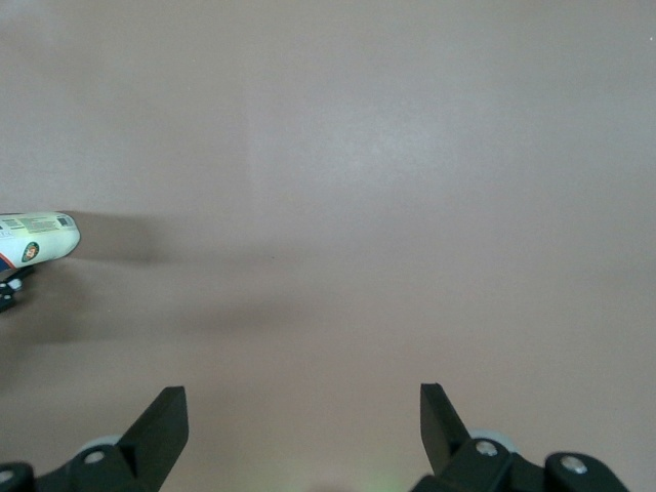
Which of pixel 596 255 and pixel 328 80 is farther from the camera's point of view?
pixel 596 255

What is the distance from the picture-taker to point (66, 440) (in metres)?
0.674

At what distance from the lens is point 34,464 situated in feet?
2.222

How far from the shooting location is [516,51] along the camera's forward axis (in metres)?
0.616

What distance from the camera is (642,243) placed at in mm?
671

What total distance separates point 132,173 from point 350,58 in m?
0.381

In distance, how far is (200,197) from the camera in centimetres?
62.7

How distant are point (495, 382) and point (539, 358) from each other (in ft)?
0.291

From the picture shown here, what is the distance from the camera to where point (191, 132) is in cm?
61.2

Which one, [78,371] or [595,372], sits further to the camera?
[595,372]

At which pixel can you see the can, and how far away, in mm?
(41,238), 525 mm

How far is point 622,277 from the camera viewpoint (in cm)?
67.9

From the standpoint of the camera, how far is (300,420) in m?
0.690

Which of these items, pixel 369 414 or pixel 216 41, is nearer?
pixel 216 41

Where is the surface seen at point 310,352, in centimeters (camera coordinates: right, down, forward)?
(-3.4, 17.7, 67.3)

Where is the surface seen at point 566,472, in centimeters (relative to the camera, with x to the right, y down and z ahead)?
(5.6, 5.3, 9.3)

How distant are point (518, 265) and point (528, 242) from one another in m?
0.043

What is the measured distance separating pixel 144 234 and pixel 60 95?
23.8 centimetres
